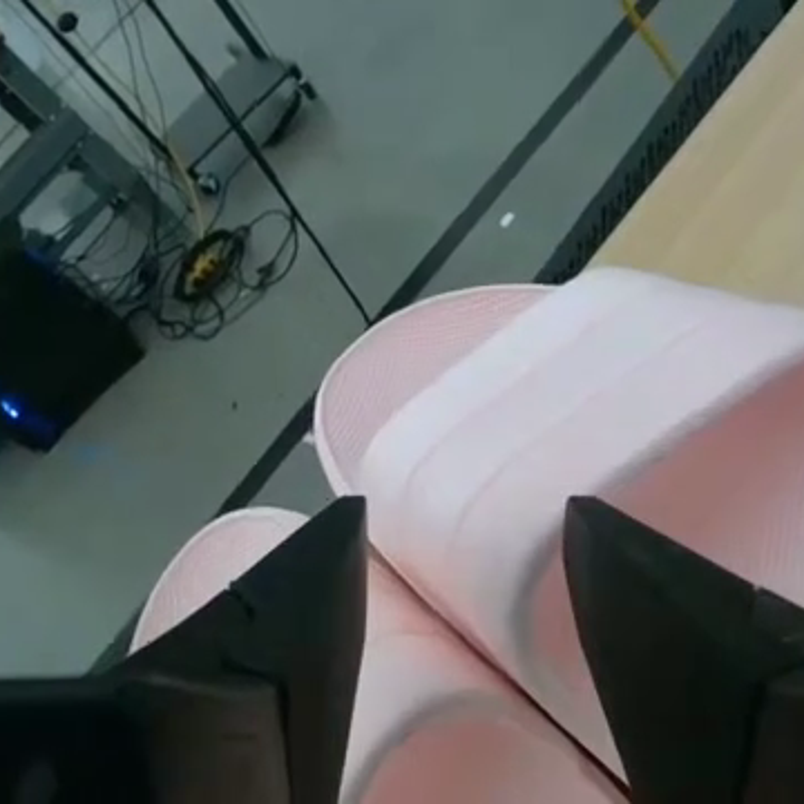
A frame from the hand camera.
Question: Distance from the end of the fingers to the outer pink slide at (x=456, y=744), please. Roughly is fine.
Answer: 0.04 meters

